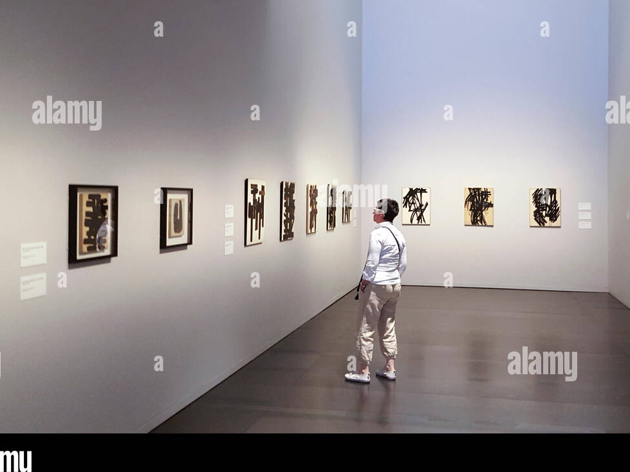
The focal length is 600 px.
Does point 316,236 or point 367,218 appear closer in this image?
point 316,236

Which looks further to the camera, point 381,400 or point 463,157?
point 463,157

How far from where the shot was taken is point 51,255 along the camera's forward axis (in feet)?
17.5

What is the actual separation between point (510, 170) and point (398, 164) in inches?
141

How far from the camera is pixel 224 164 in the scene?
8781 mm

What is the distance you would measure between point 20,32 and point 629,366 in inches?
378

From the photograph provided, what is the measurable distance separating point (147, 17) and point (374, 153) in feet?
44.2

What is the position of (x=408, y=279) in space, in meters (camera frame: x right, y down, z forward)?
(3.09, 1.42, 19.60)

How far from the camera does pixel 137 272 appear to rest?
6.71 m

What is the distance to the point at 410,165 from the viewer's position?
1942 cm

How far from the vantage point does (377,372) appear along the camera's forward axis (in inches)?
361

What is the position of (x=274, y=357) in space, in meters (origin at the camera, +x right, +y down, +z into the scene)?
(-0.67, 2.05, 10.23)

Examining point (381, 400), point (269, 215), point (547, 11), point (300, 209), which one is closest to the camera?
point (381, 400)

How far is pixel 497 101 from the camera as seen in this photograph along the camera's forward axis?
61.0 feet

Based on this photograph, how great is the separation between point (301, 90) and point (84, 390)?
836 centimetres

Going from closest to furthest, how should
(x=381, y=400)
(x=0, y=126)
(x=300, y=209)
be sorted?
(x=0, y=126) < (x=381, y=400) < (x=300, y=209)

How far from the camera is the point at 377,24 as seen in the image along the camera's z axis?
64.2 feet

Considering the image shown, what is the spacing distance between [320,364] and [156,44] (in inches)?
216

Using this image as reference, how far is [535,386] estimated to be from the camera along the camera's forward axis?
861 cm

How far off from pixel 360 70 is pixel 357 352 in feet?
41.2

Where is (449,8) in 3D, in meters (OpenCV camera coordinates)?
(4.31, -7.32, 18.97)

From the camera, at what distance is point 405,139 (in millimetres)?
19419
